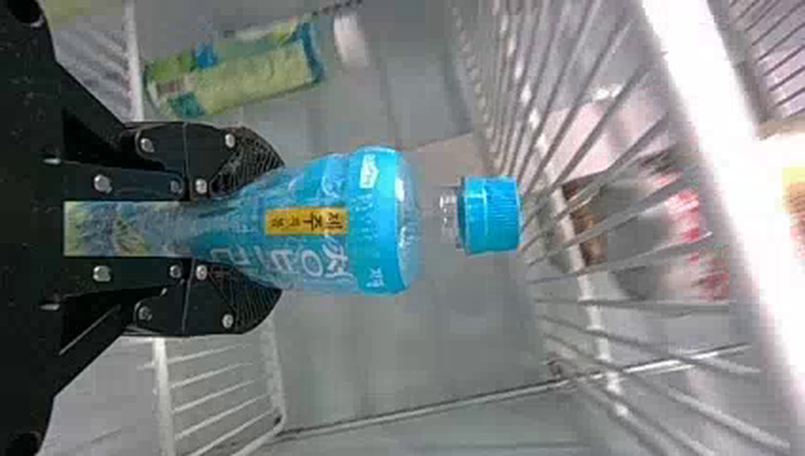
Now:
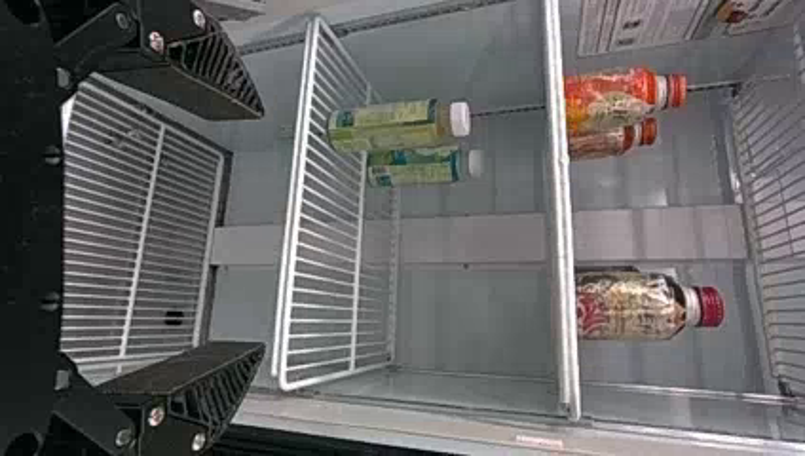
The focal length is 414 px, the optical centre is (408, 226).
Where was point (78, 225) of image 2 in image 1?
out of view
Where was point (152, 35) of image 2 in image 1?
moved
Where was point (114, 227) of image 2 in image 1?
out of view
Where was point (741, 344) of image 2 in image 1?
hidden
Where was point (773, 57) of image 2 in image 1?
out of view
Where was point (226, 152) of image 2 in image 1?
out of view
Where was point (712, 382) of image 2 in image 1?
hidden
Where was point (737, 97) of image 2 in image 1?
out of view
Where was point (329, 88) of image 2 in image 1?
out of view
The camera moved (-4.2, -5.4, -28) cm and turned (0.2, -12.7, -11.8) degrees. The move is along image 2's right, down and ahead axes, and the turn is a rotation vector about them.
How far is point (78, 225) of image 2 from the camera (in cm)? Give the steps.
Match in image 1: out of view, so can't triangulate
Estimated depth ≈ 67.9 cm
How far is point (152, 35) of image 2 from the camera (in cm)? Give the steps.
Match in image 1: it moved, so can't triangulate
Estimated depth ≈ 11.4 cm
